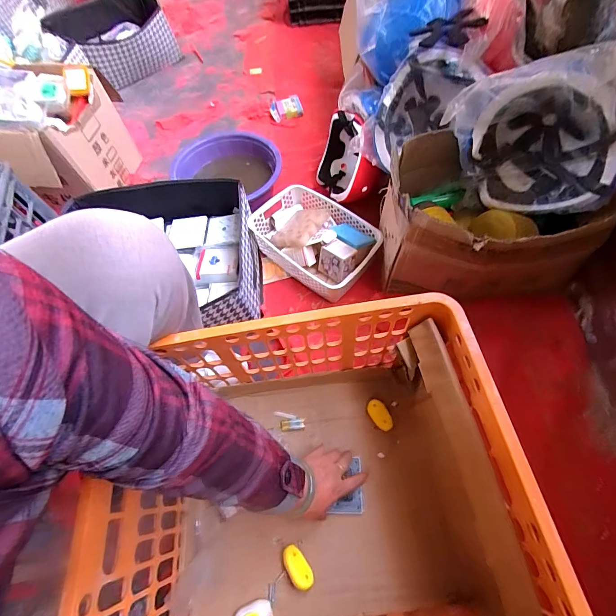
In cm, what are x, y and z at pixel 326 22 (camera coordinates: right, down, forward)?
(7.9, -124.3, 143.1)

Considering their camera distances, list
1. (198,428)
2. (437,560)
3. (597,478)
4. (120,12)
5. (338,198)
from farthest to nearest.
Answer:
1. (120,12)
2. (338,198)
3. (597,478)
4. (437,560)
5. (198,428)

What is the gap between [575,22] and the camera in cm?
67.5

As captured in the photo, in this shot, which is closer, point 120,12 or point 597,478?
point 597,478

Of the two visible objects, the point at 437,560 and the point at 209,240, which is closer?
the point at 437,560

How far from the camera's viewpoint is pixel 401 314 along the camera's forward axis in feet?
1.489

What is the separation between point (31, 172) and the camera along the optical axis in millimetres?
828

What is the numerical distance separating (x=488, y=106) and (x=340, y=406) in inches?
22.11

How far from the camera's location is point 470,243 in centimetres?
51.0

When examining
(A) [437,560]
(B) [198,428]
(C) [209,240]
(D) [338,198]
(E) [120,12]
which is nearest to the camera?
(B) [198,428]

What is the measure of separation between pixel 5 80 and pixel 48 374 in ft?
4.105

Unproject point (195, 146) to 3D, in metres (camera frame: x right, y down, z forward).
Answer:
(-0.326, -0.468, 0.951)

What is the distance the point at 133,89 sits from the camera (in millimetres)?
1423

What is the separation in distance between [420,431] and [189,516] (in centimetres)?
41.7

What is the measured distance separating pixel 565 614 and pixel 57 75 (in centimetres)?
143.9

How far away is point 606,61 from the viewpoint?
0.409m

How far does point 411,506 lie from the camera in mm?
545

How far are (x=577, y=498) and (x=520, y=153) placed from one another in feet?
1.964

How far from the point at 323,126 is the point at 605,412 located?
1.027 meters

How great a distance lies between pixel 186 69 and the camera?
144.7cm

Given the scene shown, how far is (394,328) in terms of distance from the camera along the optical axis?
0.504 m

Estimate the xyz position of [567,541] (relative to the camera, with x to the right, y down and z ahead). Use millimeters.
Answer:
(405, 364, 513)

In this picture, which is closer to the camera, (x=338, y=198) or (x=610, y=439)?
(x=610, y=439)
